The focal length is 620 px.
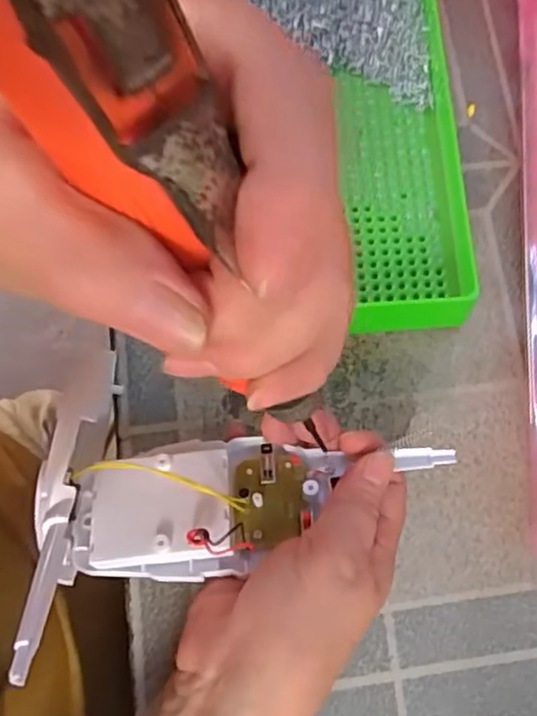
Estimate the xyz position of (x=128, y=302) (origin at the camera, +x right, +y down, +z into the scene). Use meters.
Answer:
(-0.026, -0.009, 0.140)

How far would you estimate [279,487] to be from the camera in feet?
0.925

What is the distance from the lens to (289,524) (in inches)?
10.70

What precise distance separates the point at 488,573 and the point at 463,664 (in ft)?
0.149

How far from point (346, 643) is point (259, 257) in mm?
162

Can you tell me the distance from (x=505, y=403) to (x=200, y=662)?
197mm

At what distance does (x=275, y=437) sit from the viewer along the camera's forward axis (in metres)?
0.284

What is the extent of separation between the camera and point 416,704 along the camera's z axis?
10.19 inches

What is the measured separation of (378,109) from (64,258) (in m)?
0.302

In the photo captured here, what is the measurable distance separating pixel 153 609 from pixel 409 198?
256 mm

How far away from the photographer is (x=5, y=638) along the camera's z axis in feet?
0.987

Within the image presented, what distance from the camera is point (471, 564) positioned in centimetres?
28.2

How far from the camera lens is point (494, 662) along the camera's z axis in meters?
0.260

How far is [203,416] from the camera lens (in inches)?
13.16

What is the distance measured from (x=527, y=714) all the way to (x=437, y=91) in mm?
348

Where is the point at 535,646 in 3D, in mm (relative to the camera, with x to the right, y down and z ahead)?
(128, 139, 260)

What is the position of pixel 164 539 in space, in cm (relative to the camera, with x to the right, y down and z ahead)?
(-4.0, 7.8, 26.1)

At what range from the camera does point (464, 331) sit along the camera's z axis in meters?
0.336
